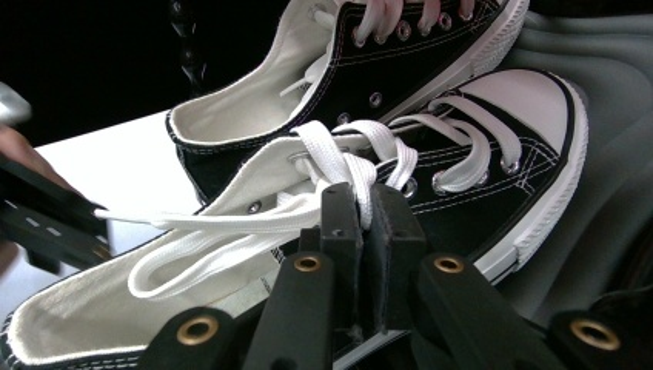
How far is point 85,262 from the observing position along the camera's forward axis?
6.53 inches

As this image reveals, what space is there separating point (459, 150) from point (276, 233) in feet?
0.227

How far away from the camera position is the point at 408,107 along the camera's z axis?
189 mm

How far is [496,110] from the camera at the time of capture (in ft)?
0.432

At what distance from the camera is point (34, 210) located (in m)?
0.167

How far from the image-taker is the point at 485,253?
0.337ft

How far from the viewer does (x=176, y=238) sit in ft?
0.347

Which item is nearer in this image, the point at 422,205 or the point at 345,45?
the point at 422,205

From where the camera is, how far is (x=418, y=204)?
0.356ft

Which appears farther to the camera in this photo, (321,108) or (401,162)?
(321,108)

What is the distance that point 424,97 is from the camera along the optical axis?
0.192m

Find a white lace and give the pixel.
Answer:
(230, 224)

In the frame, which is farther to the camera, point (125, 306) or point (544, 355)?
point (125, 306)

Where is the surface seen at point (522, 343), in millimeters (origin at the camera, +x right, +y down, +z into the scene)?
(28, 22, 47)

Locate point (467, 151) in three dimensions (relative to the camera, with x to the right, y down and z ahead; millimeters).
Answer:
(49, -11, 116)

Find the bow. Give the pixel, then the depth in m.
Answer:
(351, 165), 0.099 m

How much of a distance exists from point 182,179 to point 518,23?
1.165 ft

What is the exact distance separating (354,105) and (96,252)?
150 mm
